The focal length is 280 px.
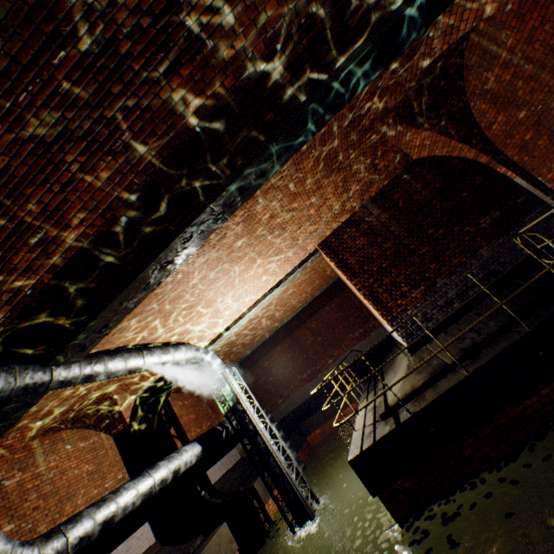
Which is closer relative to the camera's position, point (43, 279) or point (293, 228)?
point (43, 279)

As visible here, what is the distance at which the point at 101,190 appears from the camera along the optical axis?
3.29 m

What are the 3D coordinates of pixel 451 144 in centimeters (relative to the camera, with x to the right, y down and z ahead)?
(456, -345, 724)

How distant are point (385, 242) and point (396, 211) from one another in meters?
0.95

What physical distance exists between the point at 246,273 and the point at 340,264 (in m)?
2.79

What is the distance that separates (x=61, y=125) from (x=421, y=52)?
559 cm

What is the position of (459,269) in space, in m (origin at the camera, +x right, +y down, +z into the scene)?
(4.71, -0.19, 7.16)

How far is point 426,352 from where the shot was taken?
677cm

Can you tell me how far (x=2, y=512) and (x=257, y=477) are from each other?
7066 mm

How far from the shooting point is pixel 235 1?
271cm

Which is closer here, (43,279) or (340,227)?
(43,279)

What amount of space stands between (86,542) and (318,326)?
47.5ft

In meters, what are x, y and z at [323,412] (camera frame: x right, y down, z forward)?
(2.49, 7.29, 14.91)

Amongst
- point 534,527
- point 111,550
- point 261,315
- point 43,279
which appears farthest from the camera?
point 261,315

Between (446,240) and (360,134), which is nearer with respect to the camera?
(360,134)

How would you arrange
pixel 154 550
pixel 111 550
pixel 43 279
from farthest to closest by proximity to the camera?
pixel 154 550
pixel 111 550
pixel 43 279

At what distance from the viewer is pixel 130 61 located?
260 centimetres

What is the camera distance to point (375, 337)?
16797 mm

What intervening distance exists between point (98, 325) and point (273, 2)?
503 centimetres

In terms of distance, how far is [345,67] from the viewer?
3678 mm

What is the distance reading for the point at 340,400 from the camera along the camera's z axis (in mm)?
14719

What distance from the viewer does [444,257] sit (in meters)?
7.32

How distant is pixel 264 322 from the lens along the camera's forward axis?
12828mm
